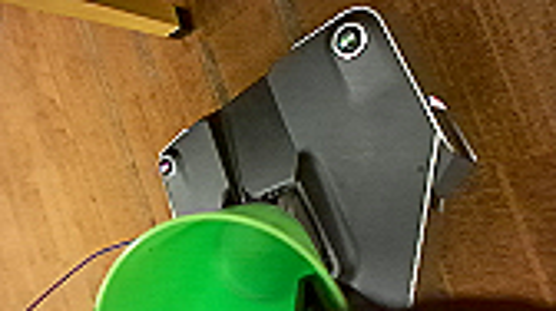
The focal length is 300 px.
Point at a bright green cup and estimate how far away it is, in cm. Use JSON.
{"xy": [226, 259], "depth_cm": 16.6}
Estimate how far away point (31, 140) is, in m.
1.843
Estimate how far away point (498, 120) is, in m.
0.627
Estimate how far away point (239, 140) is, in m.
0.681
